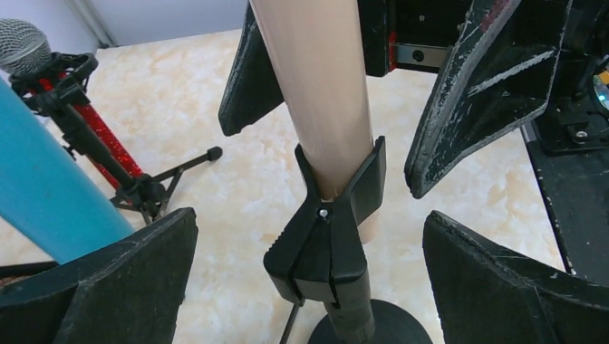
Comparing how far the surface at (487, 263) and the surface at (562, 79) are from the camera, the nearer is the surface at (487, 263).
Going straight from the surface at (257, 167) to the surface at (370, 87) covers 191 millimeters.
In this image, the depth of the surface at (370, 87) is roughly 535 millimeters.
The distance of the surface at (276, 276) from the surface at (487, 263) is about 78 millimeters.
The nearer to the camera, of the surface at (276, 276) and the surface at (257, 167), is the surface at (276, 276).
The camera sees the surface at (481, 48) at a depth of 119 millimeters.
